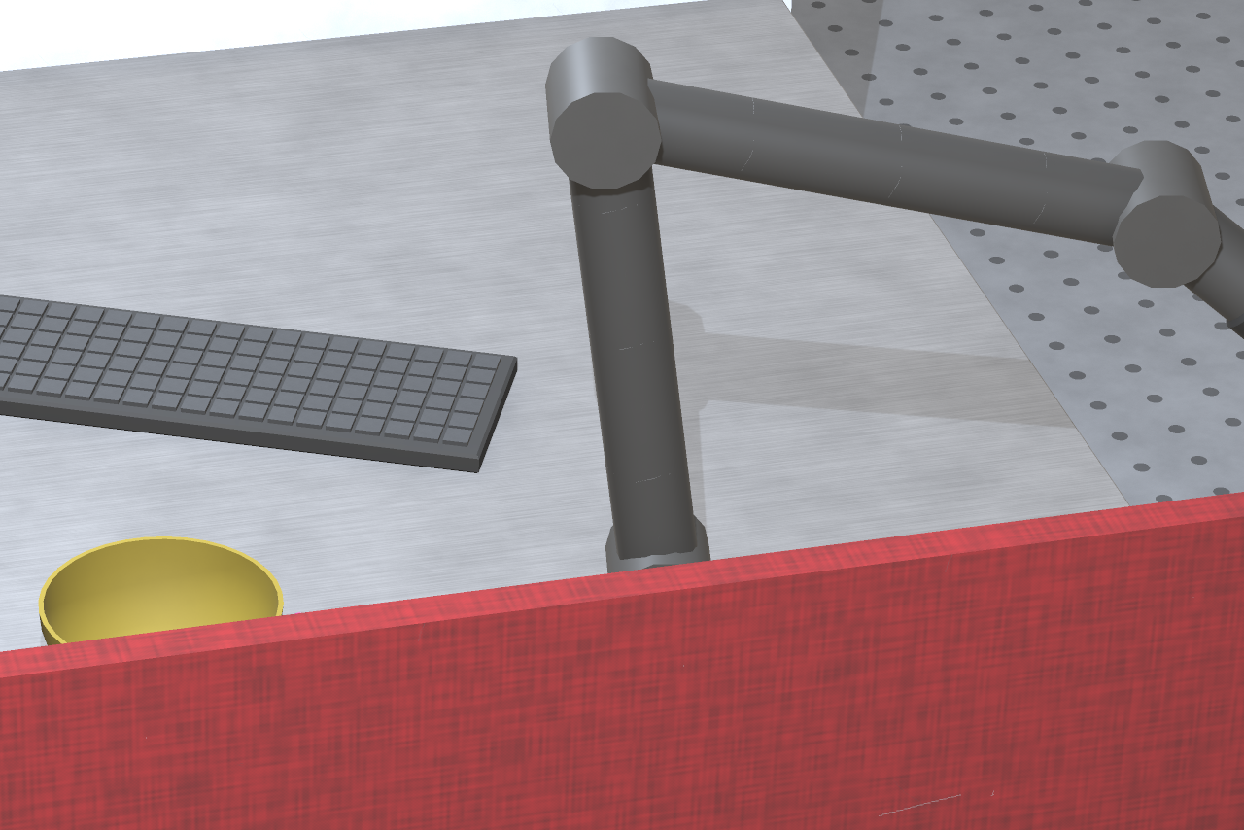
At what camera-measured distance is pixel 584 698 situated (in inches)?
95.38

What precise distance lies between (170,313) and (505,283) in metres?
0.228

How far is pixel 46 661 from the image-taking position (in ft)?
7.679

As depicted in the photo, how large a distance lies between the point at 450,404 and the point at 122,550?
12.53 inches

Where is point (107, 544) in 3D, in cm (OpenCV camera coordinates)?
(-30.7, 7.7, 322.4)

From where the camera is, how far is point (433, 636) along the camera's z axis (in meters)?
2.382

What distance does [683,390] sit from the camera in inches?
138.92

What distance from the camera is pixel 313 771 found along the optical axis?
2.401 m

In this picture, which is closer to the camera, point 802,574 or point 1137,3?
point 802,574

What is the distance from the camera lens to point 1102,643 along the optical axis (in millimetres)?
2491

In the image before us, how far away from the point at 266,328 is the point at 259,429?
0.396ft

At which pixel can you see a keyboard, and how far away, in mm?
(250, 384), 3488 mm

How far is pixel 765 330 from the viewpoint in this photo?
3.598 meters

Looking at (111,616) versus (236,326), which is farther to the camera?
(236,326)

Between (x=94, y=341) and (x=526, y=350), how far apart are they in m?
0.284

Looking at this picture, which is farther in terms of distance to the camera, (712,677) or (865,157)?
(865,157)

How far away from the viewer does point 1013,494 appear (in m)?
3.433

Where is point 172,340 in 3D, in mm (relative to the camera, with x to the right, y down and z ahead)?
(-293, -49, 3526)
